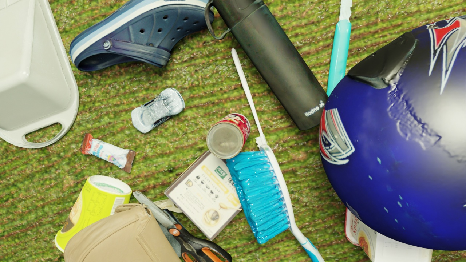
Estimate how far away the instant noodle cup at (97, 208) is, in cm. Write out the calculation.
Edge pixels: (54, 242), (129, 185)
True size ≈ 16.8 cm
Size in the image = sqrt((129 - 54)^2 + (242 - 185)^2) = 94 px
Focal length ≈ 330 px
Distance = focal length * true size / size in the image = 330 * 16.8 / 94 = 59.0 cm
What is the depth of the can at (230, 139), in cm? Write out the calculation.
Edge pixels: (239, 113), (217, 157)
True size ≈ 7.7 cm
Size in the image = sqrt((239 - 217)^2 + (157 - 113)^2) = 49 px
Distance = focal length * true size / size in the image = 330 * 7.7 / 49 = 51.9 cm
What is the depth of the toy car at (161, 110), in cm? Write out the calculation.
Edge pixels: (133, 124), (181, 95)
True size ≈ 10.0 cm
Size in the image = sqrt((181 - 133)^2 + (124 - 95)^2) = 56 px
Distance = focal length * true size / size in the image = 330 * 10.0 / 56 = 58.9 cm
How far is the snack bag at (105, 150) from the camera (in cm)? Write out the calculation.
Edge pixels: (82, 142), (132, 162)
True size ≈ 9.9 cm
Size in the image = sqrt((132 - 82)^2 + (162 - 142)^2) = 54 px
Distance = focal length * true size / size in the image = 330 * 9.9 / 54 = 60.5 cm
